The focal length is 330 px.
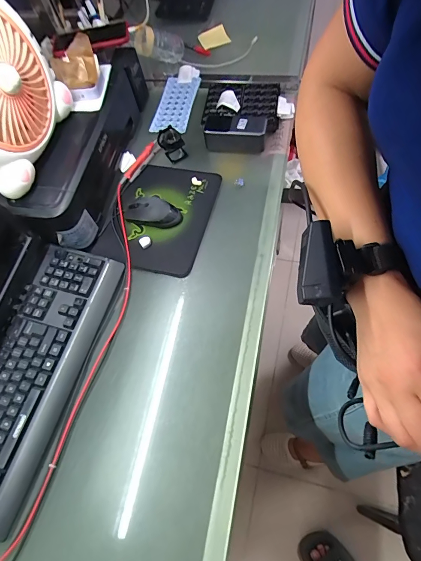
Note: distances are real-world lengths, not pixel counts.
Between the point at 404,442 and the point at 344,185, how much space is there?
216mm

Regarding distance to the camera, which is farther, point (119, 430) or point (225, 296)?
point (225, 296)

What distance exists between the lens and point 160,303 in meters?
0.593

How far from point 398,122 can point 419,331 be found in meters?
0.161

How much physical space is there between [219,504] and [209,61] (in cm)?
99.9

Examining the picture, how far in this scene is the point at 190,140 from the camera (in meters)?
0.748

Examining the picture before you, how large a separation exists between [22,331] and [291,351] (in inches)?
36.32

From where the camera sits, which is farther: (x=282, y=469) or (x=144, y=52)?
(x=282, y=469)

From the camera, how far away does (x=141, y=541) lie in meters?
0.452

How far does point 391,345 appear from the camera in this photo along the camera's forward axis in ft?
0.813

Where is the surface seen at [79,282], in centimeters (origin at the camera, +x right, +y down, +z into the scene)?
(-23.1, 0.3, 58.6)

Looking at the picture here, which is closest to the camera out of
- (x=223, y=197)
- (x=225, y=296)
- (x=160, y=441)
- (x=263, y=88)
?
(x=160, y=441)

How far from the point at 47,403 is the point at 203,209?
1.430 feet

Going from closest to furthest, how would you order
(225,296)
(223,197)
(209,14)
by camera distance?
(225,296) < (223,197) < (209,14)

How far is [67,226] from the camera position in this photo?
57.8 cm

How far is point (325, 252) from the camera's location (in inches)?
10.88

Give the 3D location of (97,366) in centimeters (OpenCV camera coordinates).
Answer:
(-18.5, 14.1, 54.5)

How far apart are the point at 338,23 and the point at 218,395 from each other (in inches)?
18.59

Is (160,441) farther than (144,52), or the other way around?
(144,52)

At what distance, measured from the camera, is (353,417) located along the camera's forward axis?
0.497 meters

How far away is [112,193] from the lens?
695 millimetres

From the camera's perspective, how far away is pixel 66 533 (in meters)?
0.453

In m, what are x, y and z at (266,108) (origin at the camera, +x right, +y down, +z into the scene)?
(0.126, -0.386, 0.745)
